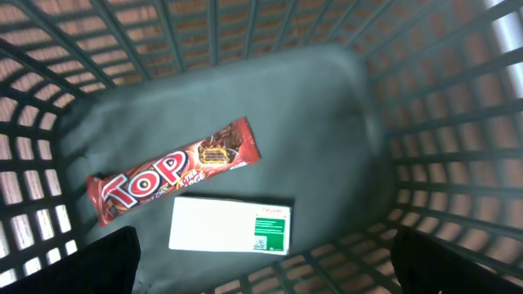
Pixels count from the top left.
<question>How much reach is still needed along the approach axis to get level with the red snack packet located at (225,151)?</question>
<answer>18.8 cm</answer>
<question>How far to go forward till I'm level with the green label?</question>
<answer>14.6 cm</answer>
<question>For alignment with the green label, what lateral step should the arm take?</question>
<answer>right: 0.7 cm</answer>
<question>does the gripper's pointing line pass within 4 cm of the red snack packet
Return a boolean.</question>
<answer>false</answer>
